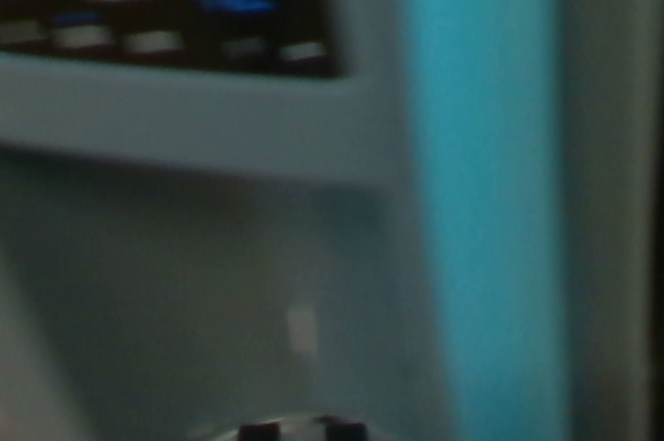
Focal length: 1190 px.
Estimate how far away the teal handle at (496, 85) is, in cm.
15.1
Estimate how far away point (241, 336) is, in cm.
29.8
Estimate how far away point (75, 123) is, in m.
0.20
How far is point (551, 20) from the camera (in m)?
0.15
